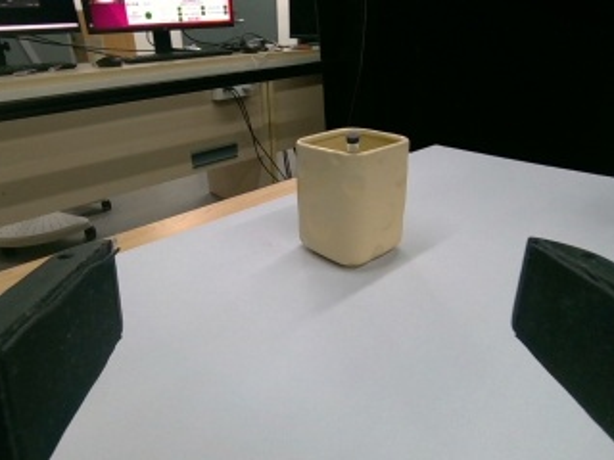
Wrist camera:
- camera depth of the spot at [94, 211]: 2.13 m
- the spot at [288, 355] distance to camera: 0.29 m
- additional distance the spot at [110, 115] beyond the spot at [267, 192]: 0.70 m
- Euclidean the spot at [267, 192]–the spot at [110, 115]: 0.98 m
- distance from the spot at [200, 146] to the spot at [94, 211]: 0.92 m
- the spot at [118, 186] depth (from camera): 1.44 m
